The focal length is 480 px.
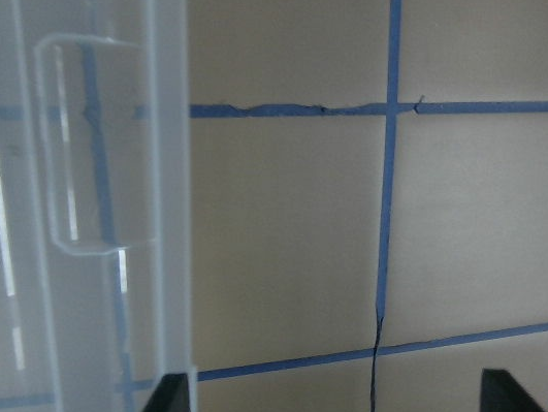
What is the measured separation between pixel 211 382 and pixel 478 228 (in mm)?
294

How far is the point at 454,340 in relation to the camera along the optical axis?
488 millimetres

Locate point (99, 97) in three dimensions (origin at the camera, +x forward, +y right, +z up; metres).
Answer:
(0.360, -0.129, 0.080)

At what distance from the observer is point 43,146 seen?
0.36m

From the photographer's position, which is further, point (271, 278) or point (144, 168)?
point (271, 278)

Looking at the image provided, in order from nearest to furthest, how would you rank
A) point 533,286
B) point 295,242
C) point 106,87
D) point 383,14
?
point 106,87 → point 383,14 → point 295,242 → point 533,286

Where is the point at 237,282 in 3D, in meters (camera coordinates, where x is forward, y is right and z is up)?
(0.422, -0.032, -0.067)

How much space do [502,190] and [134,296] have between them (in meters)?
0.35

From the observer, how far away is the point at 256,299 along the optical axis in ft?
1.41

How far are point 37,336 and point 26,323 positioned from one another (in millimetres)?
14

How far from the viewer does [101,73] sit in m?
0.36

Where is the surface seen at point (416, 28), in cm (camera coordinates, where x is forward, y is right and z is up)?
(39.1, 11.8, 14.8)

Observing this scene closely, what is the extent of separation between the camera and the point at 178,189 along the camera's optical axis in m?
0.39

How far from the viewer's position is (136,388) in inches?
17.00

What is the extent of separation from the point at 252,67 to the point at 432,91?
0.16 m

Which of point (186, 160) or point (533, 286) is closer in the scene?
point (186, 160)

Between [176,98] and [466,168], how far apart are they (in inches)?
10.49

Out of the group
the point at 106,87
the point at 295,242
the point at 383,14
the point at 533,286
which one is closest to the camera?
the point at 106,87

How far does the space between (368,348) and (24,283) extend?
1.026 ft

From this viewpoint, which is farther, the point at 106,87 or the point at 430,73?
the point at 430,73

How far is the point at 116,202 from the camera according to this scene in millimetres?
384

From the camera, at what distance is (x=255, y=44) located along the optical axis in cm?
37.1

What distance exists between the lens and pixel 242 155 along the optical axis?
1.287 feet
